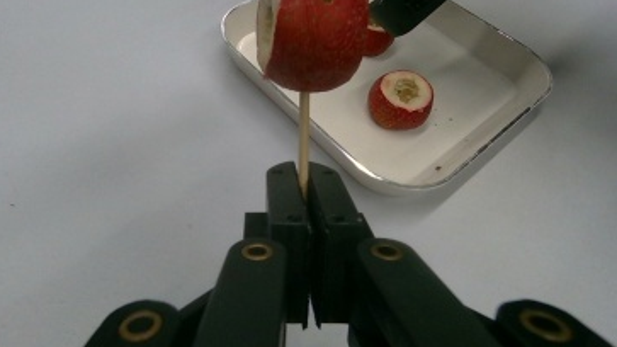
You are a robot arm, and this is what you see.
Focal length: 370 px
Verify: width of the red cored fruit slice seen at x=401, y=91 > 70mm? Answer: no
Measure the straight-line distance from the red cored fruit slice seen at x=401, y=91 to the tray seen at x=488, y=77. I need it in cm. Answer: 8.2cm
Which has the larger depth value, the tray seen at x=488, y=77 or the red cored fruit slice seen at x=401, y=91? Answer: the tray
